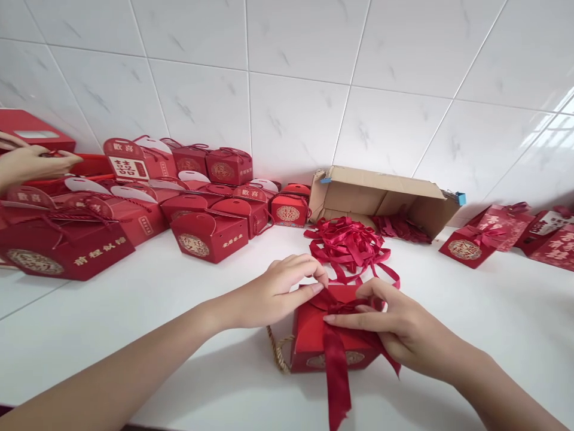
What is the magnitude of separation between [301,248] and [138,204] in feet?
1.125

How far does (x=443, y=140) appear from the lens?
44.3cm

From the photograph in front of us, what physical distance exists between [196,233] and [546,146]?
0.882 metres

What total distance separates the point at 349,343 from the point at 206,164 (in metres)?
0.606

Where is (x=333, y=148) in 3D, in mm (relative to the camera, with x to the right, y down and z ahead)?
(137, -260, 538)

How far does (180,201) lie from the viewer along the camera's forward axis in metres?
0.462

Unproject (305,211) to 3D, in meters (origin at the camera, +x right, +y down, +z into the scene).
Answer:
(0.051, -0.016, 0.501)

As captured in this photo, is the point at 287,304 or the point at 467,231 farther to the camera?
the point at 467,231

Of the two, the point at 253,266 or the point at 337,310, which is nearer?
the point at 337,310

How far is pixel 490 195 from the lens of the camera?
0.490 m

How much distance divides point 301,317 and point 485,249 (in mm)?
458

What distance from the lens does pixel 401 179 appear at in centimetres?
46.2

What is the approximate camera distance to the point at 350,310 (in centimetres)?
20.2

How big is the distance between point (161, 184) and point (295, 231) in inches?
14.33

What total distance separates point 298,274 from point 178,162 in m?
0.574

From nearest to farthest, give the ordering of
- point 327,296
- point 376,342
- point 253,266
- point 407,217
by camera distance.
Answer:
1. point 376,342
2. point 327,296
3. point 253,266
4. point 407,217

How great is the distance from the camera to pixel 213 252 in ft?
1.231

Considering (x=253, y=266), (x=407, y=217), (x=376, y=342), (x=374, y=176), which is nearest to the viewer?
(x=376, y=342)

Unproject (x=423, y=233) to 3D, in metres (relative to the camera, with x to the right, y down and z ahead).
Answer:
(0.390, 0.068, 0.477)

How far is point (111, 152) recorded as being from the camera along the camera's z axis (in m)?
0.514

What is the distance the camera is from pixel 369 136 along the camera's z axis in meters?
0.494

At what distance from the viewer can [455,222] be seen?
23.32 inches

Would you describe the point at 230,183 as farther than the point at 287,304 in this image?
Yes
